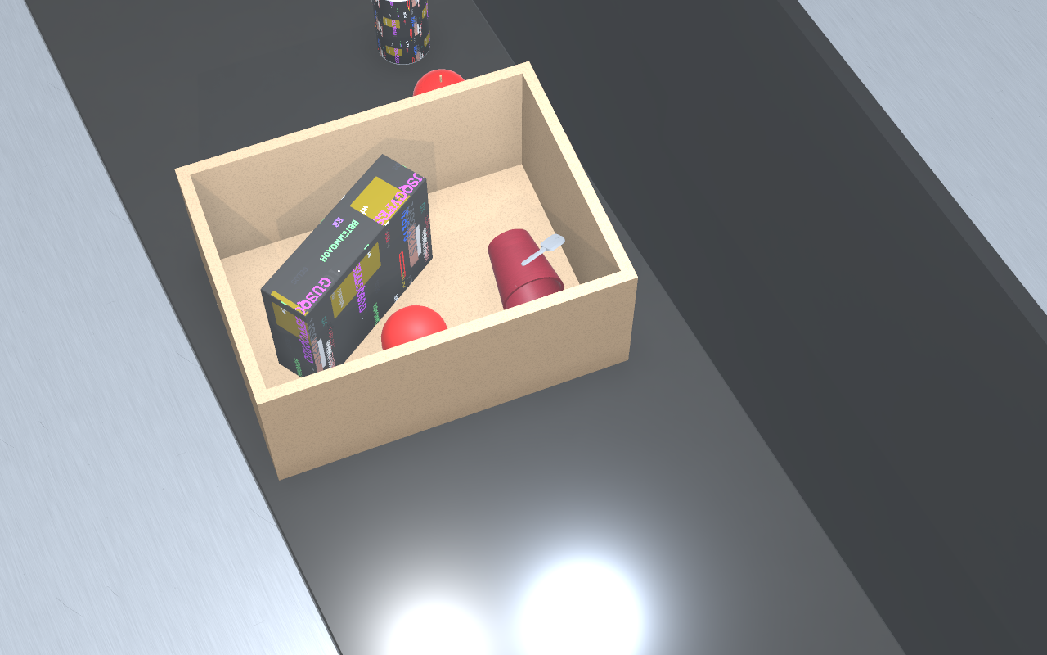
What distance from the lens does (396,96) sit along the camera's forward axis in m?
2.001

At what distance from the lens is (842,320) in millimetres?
2019

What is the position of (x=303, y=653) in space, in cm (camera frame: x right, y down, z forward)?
(-30.8, 45.5, 231.1)

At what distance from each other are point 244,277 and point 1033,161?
4.834ft

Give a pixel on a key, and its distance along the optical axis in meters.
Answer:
[546,246], 1.800 meters

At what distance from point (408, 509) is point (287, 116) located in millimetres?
538

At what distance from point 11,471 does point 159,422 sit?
22.7 centimetres

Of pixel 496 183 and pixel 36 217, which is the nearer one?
pixel 496 183

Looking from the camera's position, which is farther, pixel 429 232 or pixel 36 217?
pixel 36 217

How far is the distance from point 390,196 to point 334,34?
39.9 cm

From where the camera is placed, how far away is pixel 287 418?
5.377ft

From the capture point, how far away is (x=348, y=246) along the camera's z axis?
170.2 cm

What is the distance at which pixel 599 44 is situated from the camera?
2391mm

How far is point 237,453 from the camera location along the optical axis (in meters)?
2.468

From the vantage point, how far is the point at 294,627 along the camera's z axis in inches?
91.74

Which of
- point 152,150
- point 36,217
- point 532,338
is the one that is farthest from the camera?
point 36,217

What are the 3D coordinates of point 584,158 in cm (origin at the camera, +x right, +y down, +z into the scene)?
(9.8, -27.2, 266.5)

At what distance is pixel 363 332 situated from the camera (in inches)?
71.34
